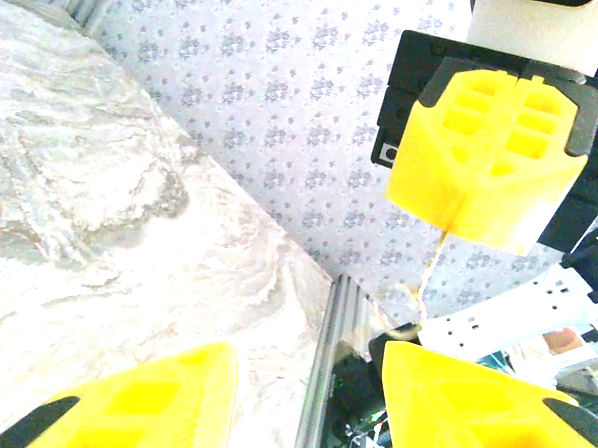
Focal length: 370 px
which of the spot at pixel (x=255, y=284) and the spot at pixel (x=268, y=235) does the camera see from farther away The farther one is the spot at pixel (x=268, y=235).
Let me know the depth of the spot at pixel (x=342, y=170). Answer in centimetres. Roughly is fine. About 70cm.
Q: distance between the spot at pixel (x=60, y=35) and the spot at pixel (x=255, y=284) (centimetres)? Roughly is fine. About 51cm apart.
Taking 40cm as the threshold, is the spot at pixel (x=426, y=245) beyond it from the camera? Yes.
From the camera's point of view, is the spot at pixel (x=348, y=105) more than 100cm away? No.
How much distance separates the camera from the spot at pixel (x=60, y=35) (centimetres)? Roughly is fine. Its depth is about 59cm.
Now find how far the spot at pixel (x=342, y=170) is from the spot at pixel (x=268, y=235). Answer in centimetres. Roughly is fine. Roughly 19cm.
